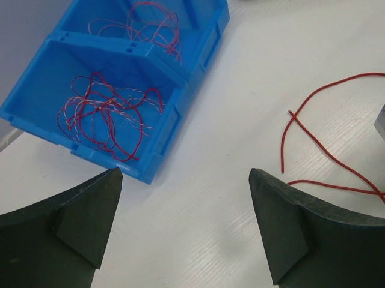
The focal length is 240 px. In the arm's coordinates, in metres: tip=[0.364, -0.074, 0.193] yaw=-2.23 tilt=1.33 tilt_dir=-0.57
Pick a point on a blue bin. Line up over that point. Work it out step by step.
Blue bin: pixel (199, 54)
Where the gripper would land: (233, 213)
Offset right in the image ≈ -0.024 m
Offset up in the image ≈ 0.220 m
Image right, in the arm's axes = (cos(yaw), sin(yaw)) = (cos(-2.23), sin(-2.23)) = (-0.612, -0.790)
Image up, in the arm's axes = (-sin(yaw), cos(yaw)) = (0.790, -0.612)
Move = offset right × image right + offset up × image up = -0.024 × (-0.612, -0.790) + 0.220 × (0.790, -0.612) = (0.188, -0.116) m
Target = tip + move = (0.364, -0.074) + (0.188, -0.116) = (0.552, -0.190) m
Distance to move = √(0.188² + (-0.116)²) = 0.221 m
Lined up already (within 0.02 m)? 0.221 ≥ 0.02, so no
